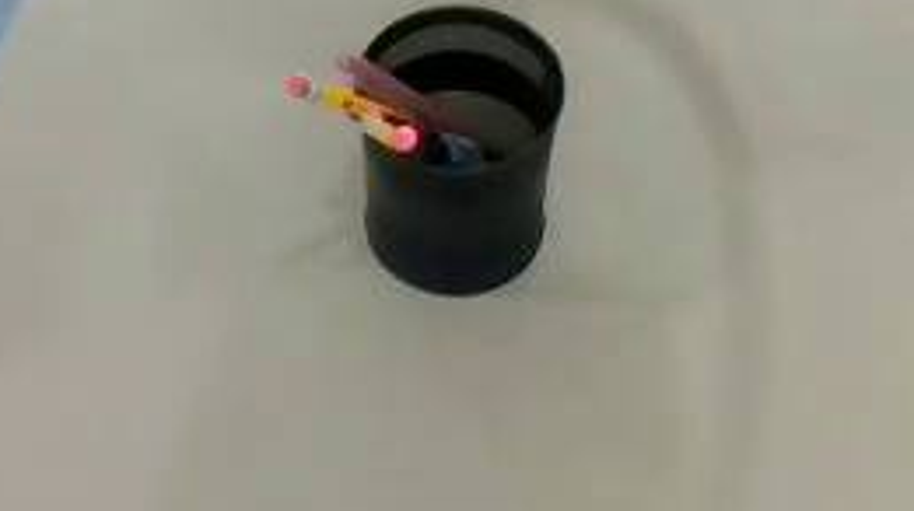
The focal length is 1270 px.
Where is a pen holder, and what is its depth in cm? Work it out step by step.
Position in the image: (457, 232)
Opposite edges: (457, 295), (468, 9)
Size in the image = sqrt((468 - 457)^2 + (295 - 9)^2) = 286 px
Actual size: about 12.3 cm
Distance from the camera = focal length * actual size / size in the image = 1270 * 12.3 / 286 = 54.6 cm
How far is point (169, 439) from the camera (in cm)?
53.9
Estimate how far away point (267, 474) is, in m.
0.53
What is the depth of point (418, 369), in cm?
54.4
